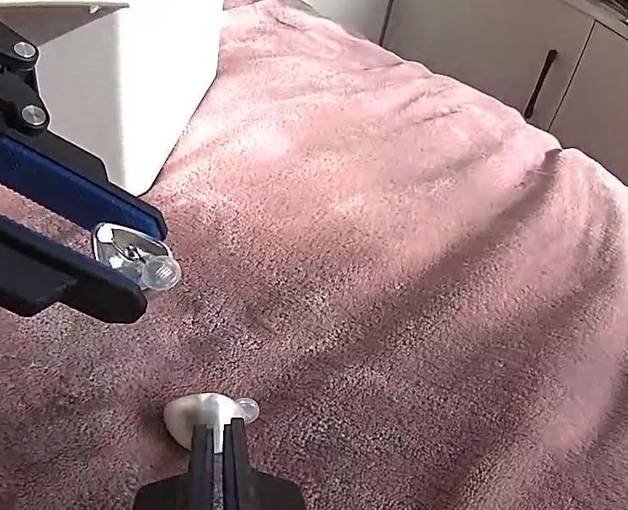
The white open box seen at (133,23) is at a depth of 6.6 in.
The bedspread seen at (386,267) is at a depth of 8.6 in.
The spot at (447,374) is at a depth of 7.0 in.
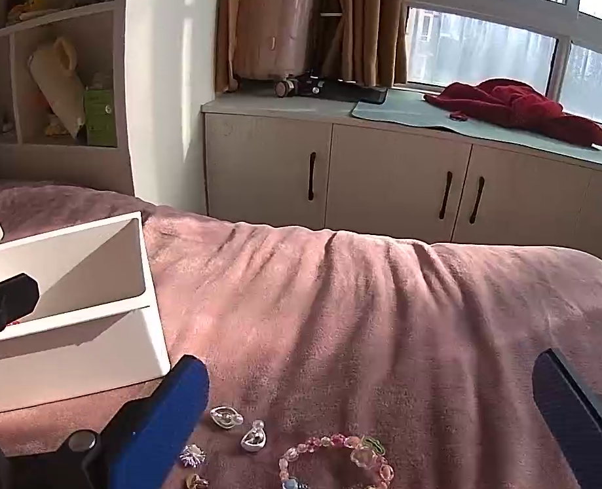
The spot at (497,374) is at a depth of 12.9 in.
The spiky silver ornament seen at (192,455) is at a depth of 11.2 in.
The pink bedspread seen at (437,315) is at a depth of 16.3 in.
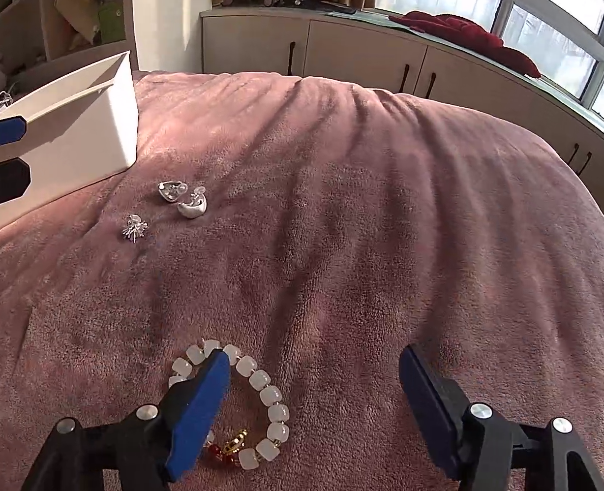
The pink blanket seen at (414,239) is at a depth of 7.9 in.
The spot at (546,284) is at a depth of 6.8 in.
The spot at (117,247) is at a depth of 7.6 in.
